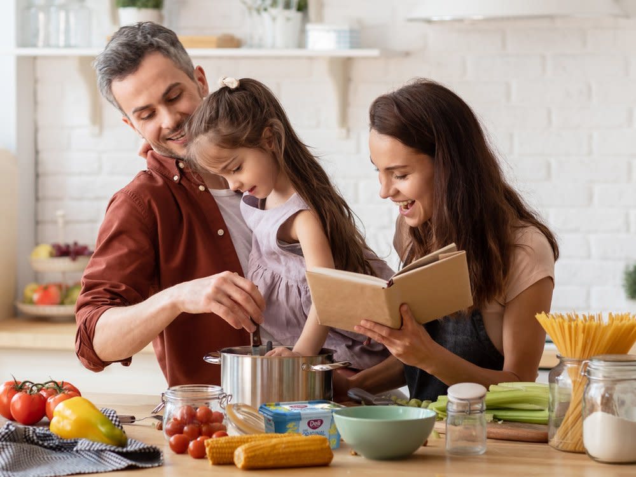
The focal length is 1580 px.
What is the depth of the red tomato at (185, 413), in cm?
257.9
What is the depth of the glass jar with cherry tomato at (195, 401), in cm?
259.1
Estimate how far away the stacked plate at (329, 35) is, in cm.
468.7
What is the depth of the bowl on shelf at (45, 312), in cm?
478.1
